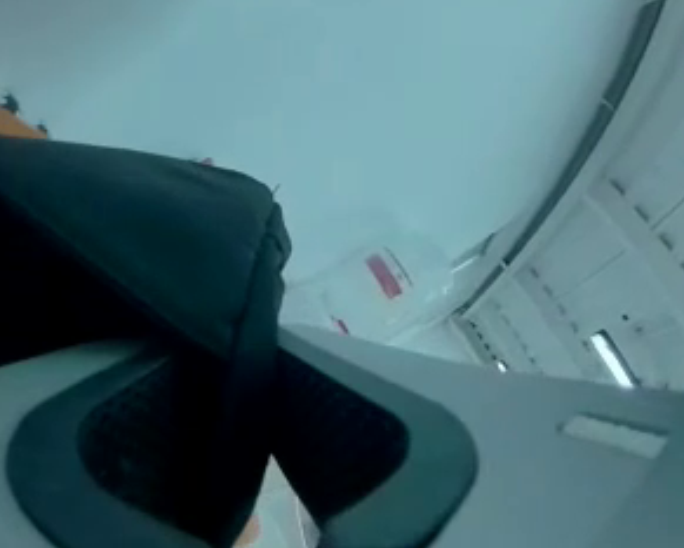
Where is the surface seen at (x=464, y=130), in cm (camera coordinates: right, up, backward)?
(42.2, 44.3, -113.4)

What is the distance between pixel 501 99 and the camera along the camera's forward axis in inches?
43.99

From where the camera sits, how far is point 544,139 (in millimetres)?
1730

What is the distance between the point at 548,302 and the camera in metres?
4.082

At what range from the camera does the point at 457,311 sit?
21.186 feet

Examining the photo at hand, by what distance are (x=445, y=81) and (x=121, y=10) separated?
79.3cm

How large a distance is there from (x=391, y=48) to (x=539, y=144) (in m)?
1.414

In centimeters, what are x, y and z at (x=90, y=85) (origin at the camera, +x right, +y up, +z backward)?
(-35.4, 25.3, -37.0)

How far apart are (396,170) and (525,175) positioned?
1.299 m

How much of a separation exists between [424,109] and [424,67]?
155mm

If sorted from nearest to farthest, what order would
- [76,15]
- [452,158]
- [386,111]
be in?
[76,15] → [386,111] → [452,158]

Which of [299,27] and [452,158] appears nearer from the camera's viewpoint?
[299,27]

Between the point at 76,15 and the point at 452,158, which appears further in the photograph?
the point at 452,158

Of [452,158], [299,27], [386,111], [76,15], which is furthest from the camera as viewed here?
[452,158]

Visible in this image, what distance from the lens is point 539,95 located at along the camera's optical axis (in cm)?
126.7

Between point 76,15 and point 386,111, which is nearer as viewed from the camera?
point 76,15

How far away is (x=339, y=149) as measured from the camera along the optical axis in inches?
33.18

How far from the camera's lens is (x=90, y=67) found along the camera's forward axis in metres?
0.347

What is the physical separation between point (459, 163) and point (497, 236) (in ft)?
7.559

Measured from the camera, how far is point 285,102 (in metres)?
0.618

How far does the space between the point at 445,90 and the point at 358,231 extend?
1.936ft

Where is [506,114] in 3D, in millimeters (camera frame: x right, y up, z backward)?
(630, 534, -1226)

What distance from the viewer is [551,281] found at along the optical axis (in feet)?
12.542
